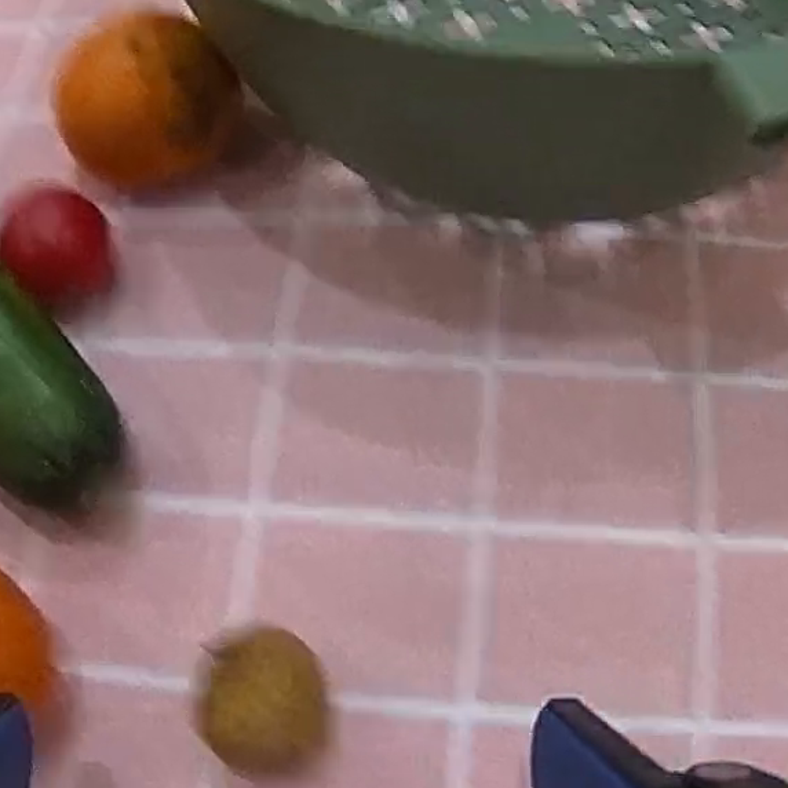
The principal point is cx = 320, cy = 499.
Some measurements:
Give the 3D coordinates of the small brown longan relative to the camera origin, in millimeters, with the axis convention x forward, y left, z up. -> (179, 4, -40)
